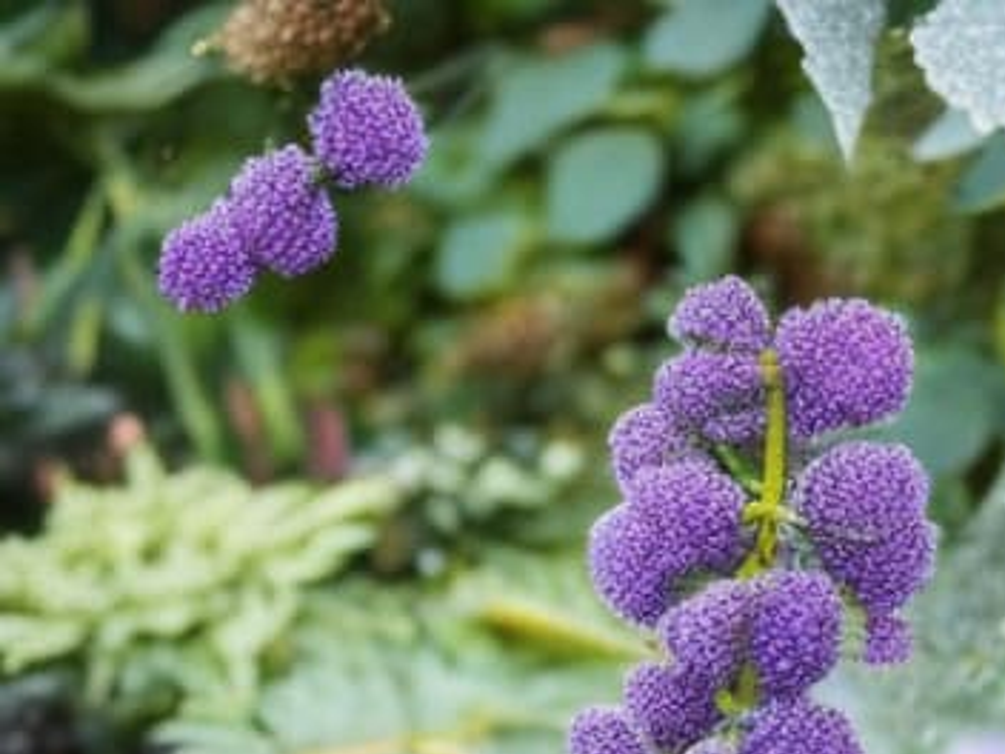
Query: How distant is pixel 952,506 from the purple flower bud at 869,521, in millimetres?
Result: It comes to 241 millimetres.
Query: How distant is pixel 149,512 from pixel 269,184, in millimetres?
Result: It comes to 307 millimetres.
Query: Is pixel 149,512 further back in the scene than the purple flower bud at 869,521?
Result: yep
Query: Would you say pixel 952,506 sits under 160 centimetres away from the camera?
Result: yep
